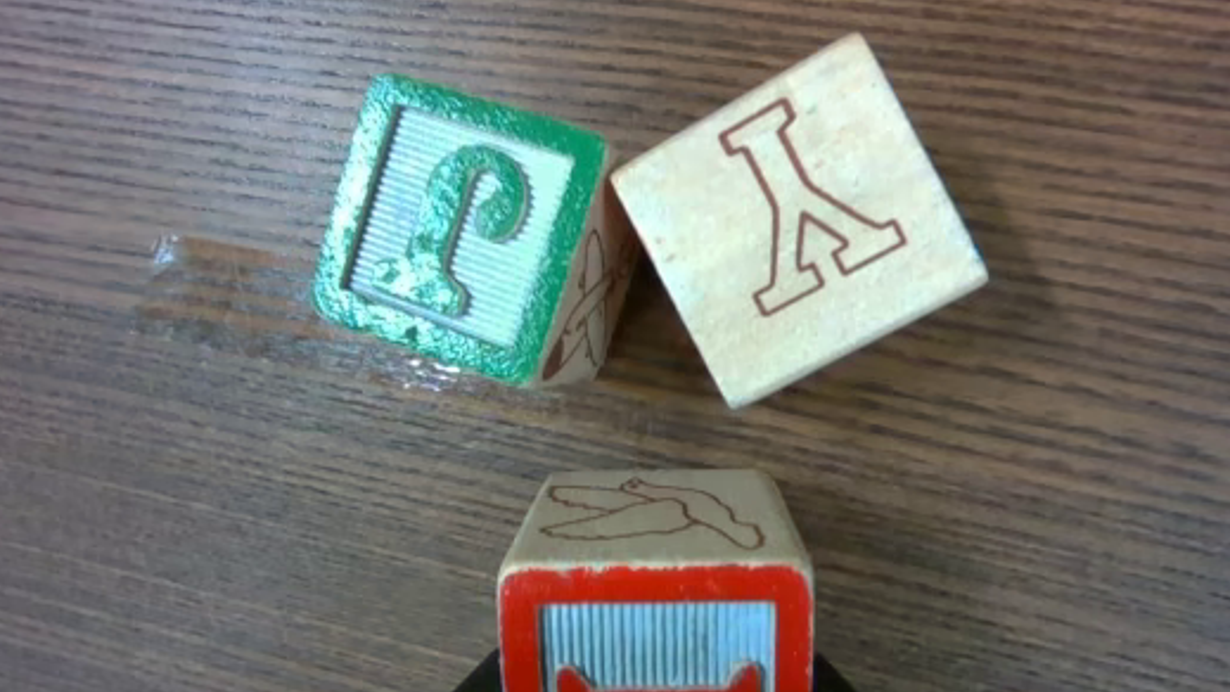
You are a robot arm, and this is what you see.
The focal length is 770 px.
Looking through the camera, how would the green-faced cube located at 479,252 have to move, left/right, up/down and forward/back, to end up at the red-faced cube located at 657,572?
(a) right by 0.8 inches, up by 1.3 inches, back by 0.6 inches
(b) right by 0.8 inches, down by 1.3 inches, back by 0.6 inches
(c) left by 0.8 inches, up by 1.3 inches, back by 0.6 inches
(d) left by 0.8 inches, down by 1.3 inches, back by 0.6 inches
(b) right by 0.8 inches, down by 1.3 inches, back by 0.6 inches

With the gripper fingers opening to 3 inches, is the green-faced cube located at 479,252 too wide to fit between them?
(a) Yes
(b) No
(b) No

